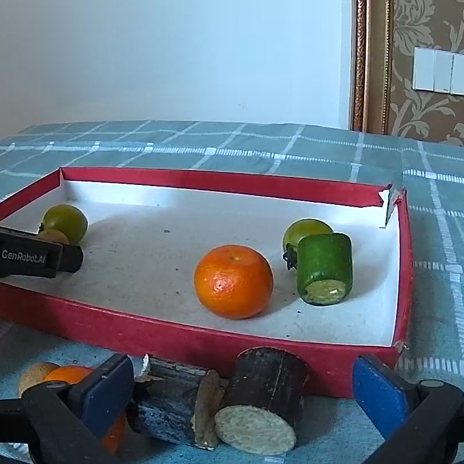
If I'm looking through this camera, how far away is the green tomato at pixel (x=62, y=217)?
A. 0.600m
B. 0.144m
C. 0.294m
C
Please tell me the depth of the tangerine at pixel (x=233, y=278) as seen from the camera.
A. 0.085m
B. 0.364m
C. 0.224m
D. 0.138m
C
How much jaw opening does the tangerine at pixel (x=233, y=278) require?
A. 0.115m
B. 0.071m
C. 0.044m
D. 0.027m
C
